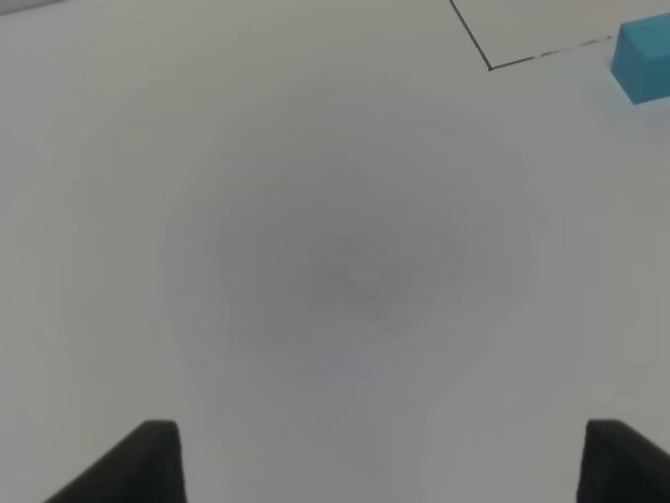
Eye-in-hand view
Counting only the direction the gripper points, the teal-blue cube is ahead of the jaw tips by 34.1 cm.
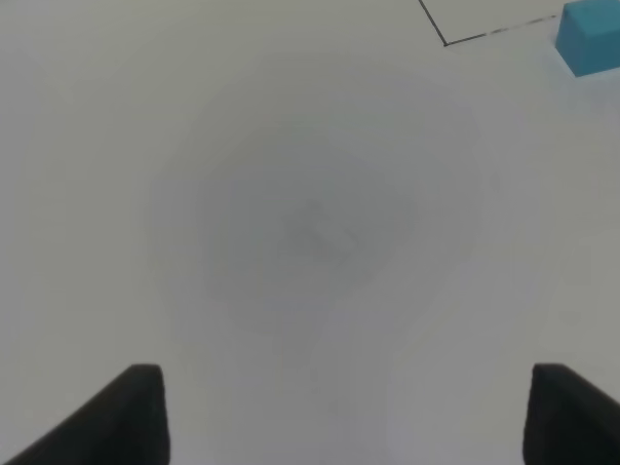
Counting only the direction the gripper points, the teal-blue cube is ahead of the jaw tips by 34.1 cm.
